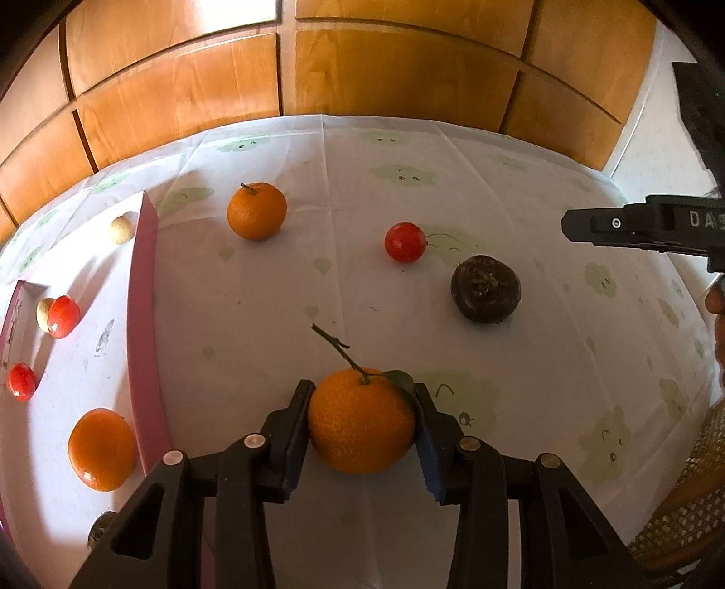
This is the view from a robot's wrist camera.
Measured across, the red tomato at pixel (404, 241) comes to 0.026 metres.
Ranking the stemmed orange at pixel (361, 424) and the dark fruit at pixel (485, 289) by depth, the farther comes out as the dark fruit.
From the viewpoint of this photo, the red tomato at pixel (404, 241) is 0.161 metres away.
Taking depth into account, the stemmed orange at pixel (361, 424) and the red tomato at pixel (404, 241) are 0.114 metres apart.
